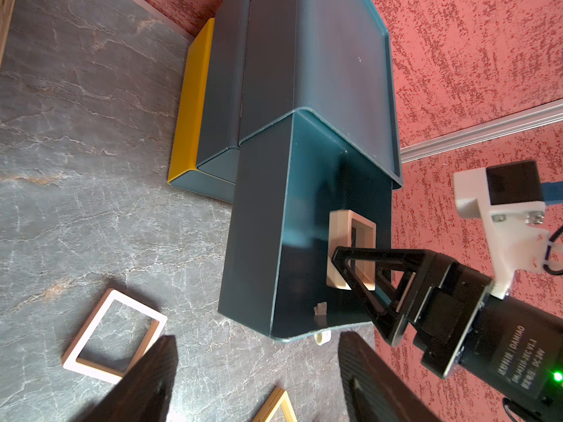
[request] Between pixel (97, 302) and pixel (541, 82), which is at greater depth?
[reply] Pixel (541, 82).
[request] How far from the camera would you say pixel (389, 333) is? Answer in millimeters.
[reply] Roughly 172mm.
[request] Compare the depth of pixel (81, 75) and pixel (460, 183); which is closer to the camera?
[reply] Pixel (460, 183).
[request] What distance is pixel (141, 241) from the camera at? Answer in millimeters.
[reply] Roughly 271mm.
